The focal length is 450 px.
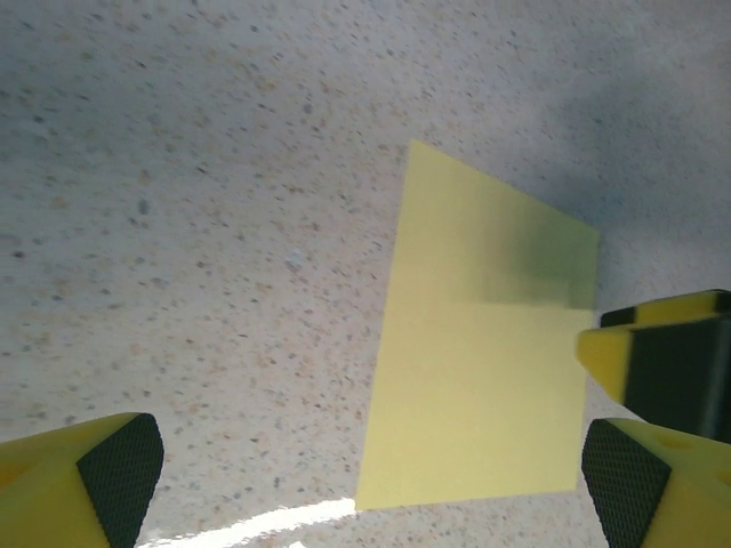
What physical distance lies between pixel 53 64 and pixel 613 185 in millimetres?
369

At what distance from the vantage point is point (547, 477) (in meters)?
0.294

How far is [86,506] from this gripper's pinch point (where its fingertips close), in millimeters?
51

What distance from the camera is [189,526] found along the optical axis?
0.169m

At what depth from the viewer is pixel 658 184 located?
1.314 ft

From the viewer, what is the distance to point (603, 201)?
345 millimetres

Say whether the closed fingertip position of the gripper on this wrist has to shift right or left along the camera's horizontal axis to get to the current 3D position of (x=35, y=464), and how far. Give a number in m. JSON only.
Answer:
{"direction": "left", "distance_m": 0.053}

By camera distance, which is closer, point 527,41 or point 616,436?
point 616,436

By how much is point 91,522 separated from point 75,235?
111 millimetres

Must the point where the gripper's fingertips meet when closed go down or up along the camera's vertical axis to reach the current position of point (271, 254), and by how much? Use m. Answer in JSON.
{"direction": "up", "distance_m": 0.043}

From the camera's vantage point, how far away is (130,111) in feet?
0.535

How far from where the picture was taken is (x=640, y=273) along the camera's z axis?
14.78 inches

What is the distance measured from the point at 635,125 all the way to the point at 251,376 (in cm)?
38.3

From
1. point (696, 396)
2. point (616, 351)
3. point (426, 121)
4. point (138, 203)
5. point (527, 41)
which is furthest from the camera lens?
point (527, 41)

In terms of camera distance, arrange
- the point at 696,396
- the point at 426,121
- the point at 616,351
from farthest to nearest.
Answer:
1. the point at 426,121
2. the point at 616,351
3. the point at 696,396

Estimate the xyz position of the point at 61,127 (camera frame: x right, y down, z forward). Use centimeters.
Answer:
(-10.4, -5.0, 15.1)

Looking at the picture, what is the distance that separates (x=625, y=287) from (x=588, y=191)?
8.9cm

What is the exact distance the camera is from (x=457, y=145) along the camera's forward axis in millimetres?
257

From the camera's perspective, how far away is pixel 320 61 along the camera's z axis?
0.209m

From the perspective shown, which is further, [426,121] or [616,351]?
[426,121]

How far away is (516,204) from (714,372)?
0.468 ft

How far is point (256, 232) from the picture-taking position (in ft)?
0.619

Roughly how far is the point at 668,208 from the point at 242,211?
40.5 cm

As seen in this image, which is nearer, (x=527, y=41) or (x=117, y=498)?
(x=117, y=498)

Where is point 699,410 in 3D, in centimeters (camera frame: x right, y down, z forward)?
(14.1, 5.8, 18.5)

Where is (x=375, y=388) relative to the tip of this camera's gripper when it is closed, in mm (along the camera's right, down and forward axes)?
(4, 23, 126)

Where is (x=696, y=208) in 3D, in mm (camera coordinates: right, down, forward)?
(335, -66, 445)
